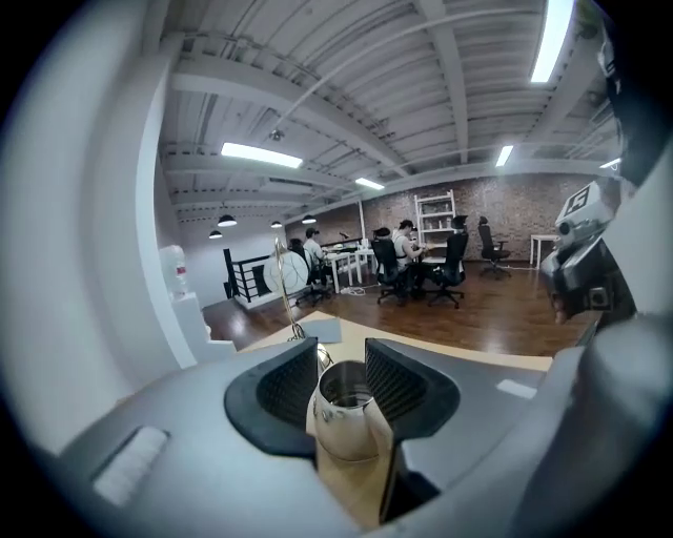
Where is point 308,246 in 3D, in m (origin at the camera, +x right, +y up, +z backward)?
(-0.531, 0.353, -2.810)

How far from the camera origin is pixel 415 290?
261.4 centimetres

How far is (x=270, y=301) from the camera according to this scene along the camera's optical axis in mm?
3274

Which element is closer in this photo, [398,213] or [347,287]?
[347,287]

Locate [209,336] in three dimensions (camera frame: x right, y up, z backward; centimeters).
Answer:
(-123.3, -68.2, -120.8)

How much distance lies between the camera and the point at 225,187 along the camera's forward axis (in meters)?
3.460

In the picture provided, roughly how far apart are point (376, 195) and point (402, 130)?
285.6 centimetres

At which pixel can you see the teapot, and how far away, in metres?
(348, 412), 0.166 metres

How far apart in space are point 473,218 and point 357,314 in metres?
4.226

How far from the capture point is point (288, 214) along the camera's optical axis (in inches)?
209.56

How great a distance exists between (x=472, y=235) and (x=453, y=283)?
304.4cm

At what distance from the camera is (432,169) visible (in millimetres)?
3899

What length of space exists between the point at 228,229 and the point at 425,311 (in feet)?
19.486

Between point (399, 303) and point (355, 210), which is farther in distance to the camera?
point (355, 210)

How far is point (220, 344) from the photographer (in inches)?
44.67

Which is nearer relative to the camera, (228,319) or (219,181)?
(228,319)

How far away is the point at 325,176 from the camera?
408.3 cm

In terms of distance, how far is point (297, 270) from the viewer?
0.427 metres
